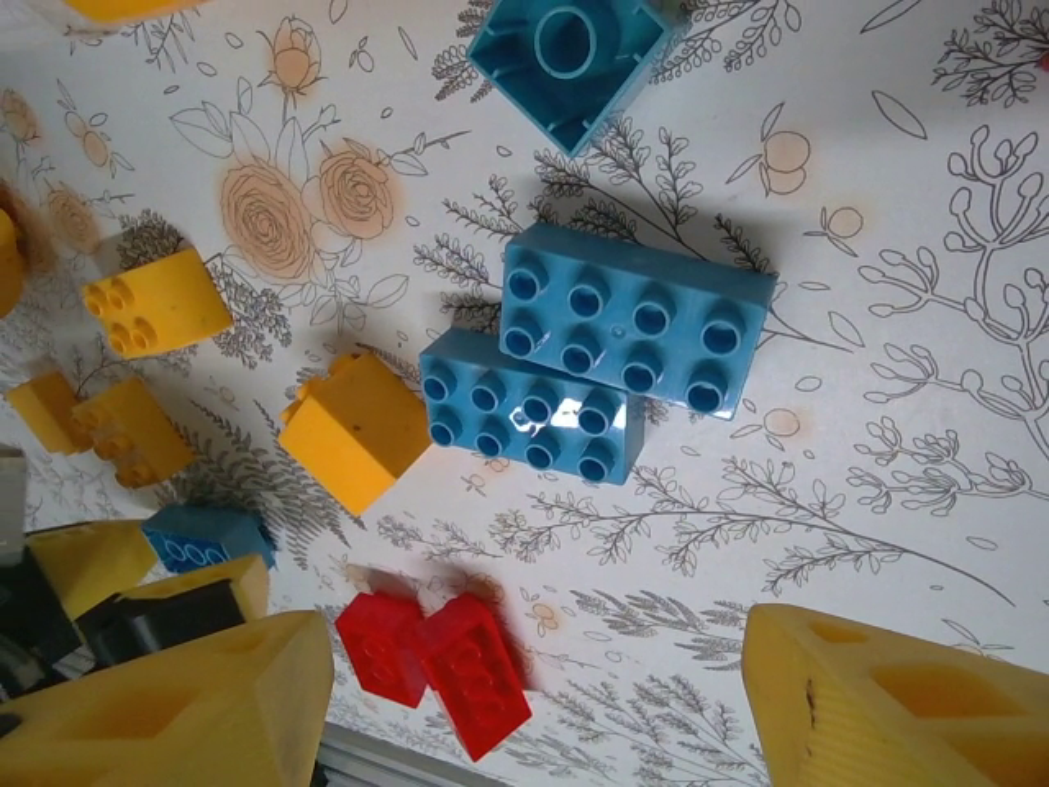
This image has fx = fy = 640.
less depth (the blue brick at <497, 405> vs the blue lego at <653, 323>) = blue lego
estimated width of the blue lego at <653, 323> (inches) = 1.4
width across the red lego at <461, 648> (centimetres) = 3.2
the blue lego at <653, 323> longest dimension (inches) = 2.4
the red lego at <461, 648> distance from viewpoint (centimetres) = 25.3
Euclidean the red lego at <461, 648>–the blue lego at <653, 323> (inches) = 6.5
